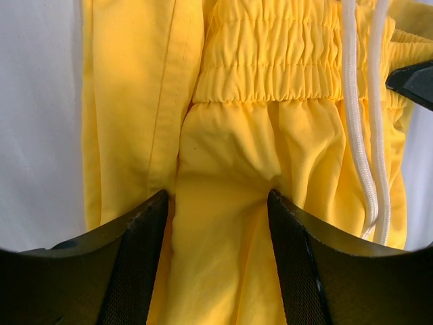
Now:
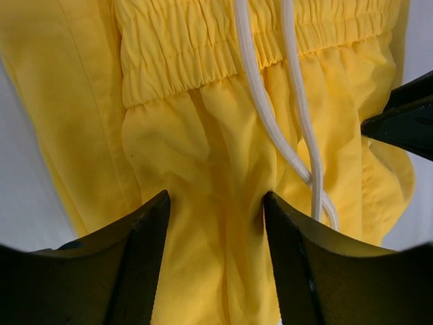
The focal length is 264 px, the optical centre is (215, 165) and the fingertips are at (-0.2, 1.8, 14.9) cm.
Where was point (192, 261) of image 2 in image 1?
[215, 272]
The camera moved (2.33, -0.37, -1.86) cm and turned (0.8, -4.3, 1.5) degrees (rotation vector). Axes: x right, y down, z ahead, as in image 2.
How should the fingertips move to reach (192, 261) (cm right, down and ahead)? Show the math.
Same point in image 1: (215, 272)
Lens distortion: small
Without the rotation = (215, 272) rotated by (-0.8, 4.3, -1.5) degrees = (238, 276)
Disparity in x = 238 - 192 = 46 px
Pixels from centre = 238 - 215 = 23 px
Depth = (focal length × move right - pixels from centre × move ahead) / disparity = (264 × 2.33 - 23 × (-1.86)) / 46 = (615.12 - (-42.78)) / 46 = 657.9 / 46 = 14.3 cm
Right of the camera = (x - centre x) × depth / focal length = (192 - 215) × 14.3 / 264 = -1.2 cm
Down from the camera = (y - centre y) × depth / focal length = (261 - 165) × 14.3 / 264 = 5.2 cm
From the fingertips = (right, down, depth) - fingertips = (-1.2, 5.2, 14.3) - (-0.2, 1.8, 14.9) = (-1.0, 3.4, -0.6) cm
Is that point where the fingertips would close? maybe
